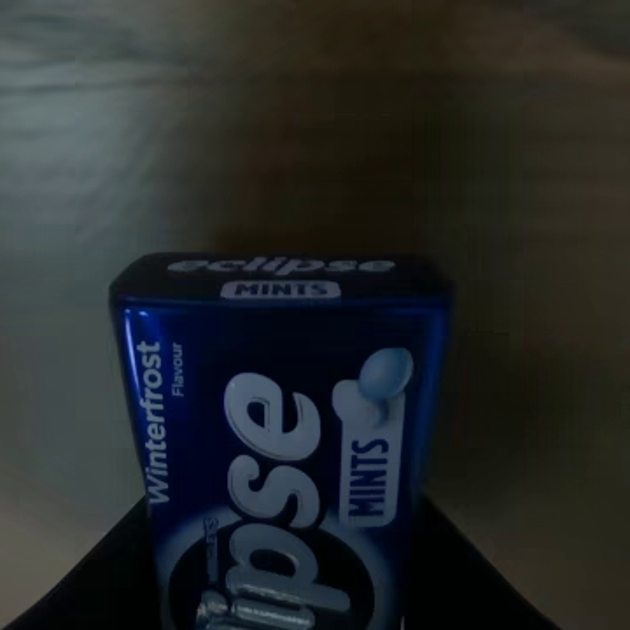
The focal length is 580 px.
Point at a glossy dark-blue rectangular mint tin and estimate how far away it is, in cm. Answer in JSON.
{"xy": [282, 347], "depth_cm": 6.0}
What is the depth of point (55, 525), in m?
0.114
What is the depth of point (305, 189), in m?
0.094
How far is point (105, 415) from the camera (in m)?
0.106
